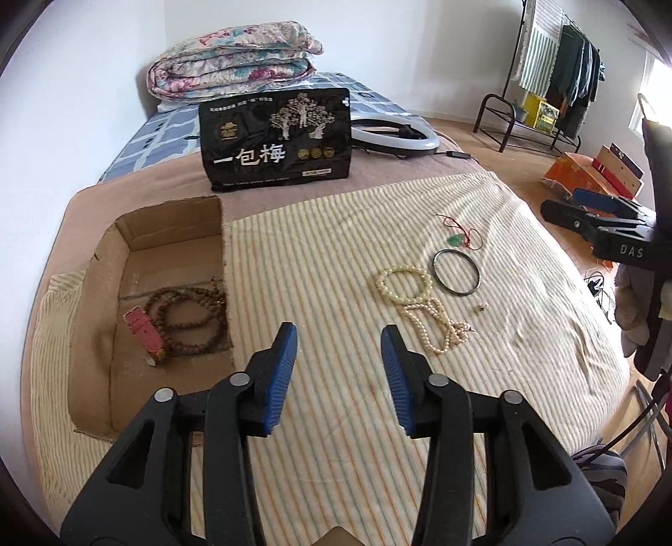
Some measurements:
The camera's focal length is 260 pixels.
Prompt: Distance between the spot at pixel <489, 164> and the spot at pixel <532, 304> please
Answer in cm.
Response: Approximately 136.9 centimeters.

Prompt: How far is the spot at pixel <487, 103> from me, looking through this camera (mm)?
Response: I'd estimate 1490 millimeters.

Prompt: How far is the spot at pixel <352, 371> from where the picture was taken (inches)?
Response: Its depth is about 8.7 inches.

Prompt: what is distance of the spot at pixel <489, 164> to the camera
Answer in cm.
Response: 128.3 centimeters, roughly.

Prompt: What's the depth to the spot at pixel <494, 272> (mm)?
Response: 309 millimeters, roughly.

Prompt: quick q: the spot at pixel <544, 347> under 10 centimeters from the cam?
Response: no

